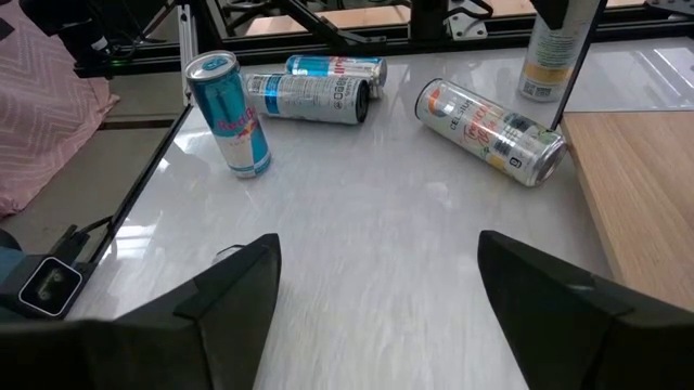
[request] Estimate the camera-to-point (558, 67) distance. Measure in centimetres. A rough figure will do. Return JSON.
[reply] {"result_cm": 39}
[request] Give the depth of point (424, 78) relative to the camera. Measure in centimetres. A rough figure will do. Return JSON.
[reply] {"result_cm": 51}
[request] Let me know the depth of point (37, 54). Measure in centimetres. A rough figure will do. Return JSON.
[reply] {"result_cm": 177}
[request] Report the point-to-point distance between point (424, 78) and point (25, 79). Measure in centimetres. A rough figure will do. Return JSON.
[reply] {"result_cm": 210}
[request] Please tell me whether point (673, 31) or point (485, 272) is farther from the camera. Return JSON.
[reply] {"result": "point (673, 31)"}
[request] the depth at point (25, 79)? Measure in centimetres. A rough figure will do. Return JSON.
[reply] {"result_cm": 171}
